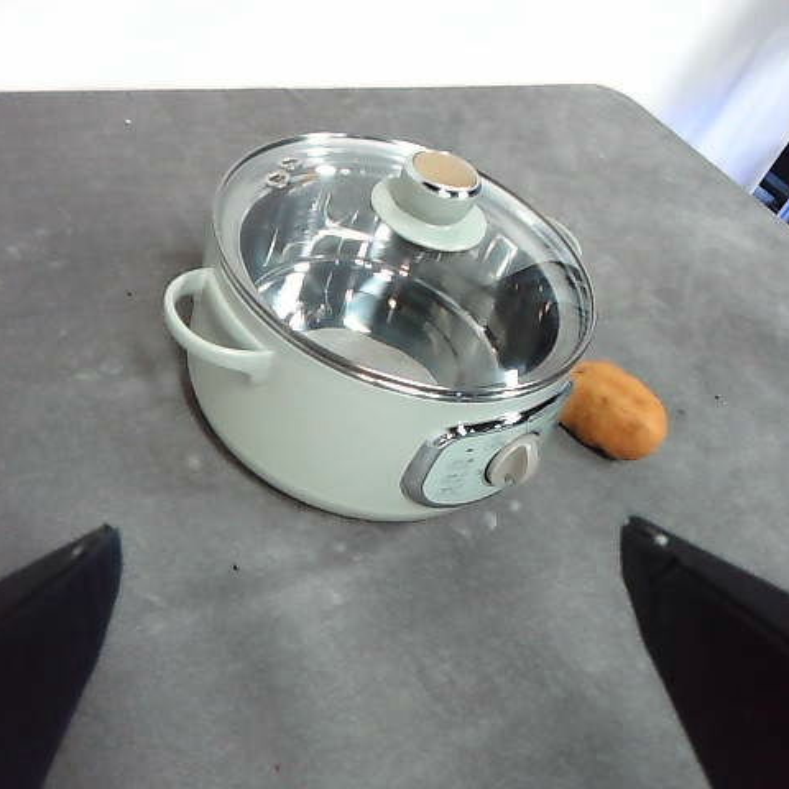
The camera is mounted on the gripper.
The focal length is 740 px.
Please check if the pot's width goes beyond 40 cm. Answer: No.
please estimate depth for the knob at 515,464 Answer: Looks like 42.3 cm.
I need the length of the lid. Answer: Somewhere around 23.6 cm.
